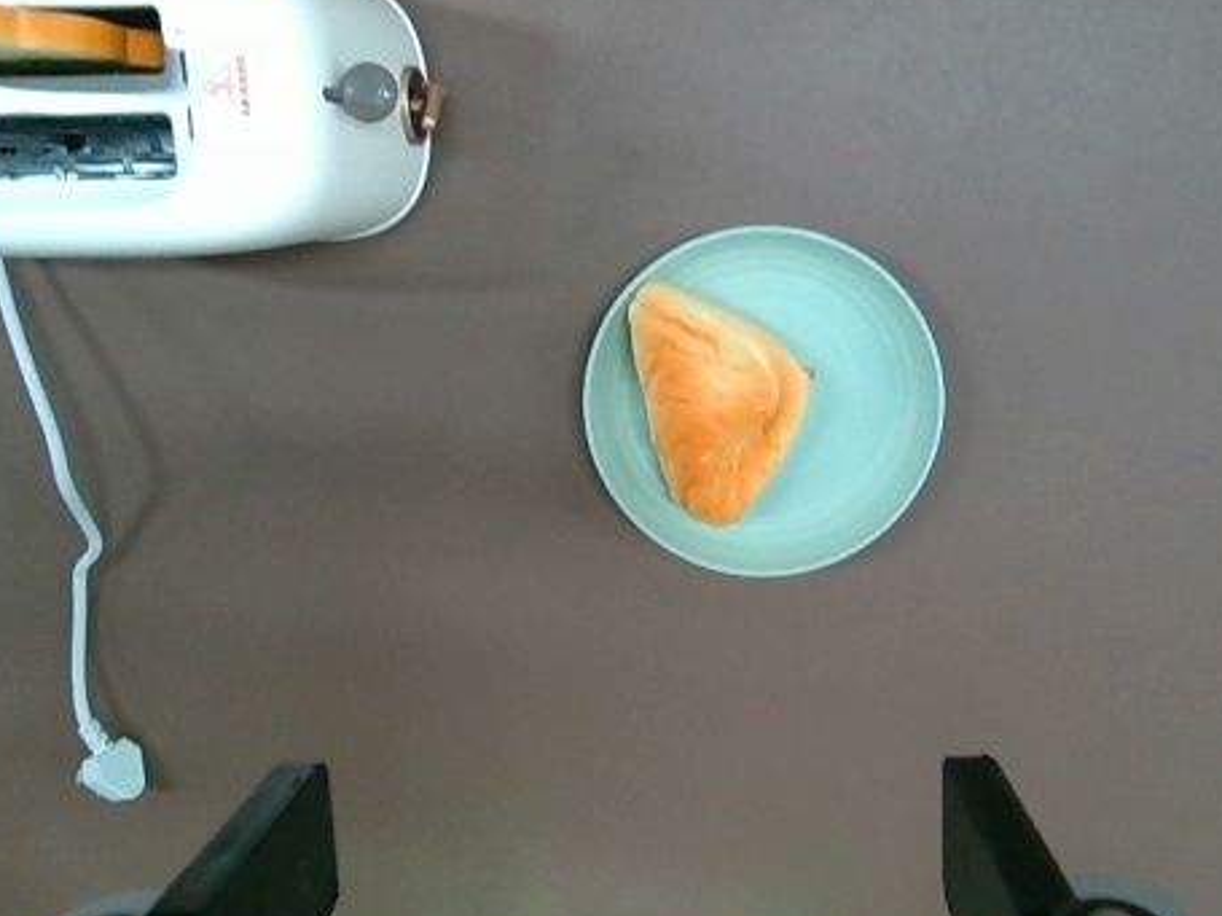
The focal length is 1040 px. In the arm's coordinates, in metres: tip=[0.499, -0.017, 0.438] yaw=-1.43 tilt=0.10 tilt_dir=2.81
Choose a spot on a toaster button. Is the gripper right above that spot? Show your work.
Toaster button: pixel (366, 95)
Spot straight below the gripper: (732, 328)
Error right in the image: about -0.145 m
Error up in the image: about 0.118 m
Image right, in the arm's axes = (cos(yaw), sin(yaw)) = (cos(-1.43), sin(-1.43)) = (0.140, -0.990)
Image up, in the arm's axes = (-sin(yaw), cos(yaw)) = (0.990, 0.140)
Move = error right * image right + error up * image up = -0.145 * (0.140, -0.990) + 0.118 * (0.990, 0.140) = (0.097, 0.160) m
Target = tip + move = (0.499, -0.017) + (0.097, 0.160) = (0.596, 0.143) m
Length of the move = sqrt(0.097^2 + 0.160^2) = 0.187 m
Lined up (within 0.02 m)? 0.187 >= 0.02, so no
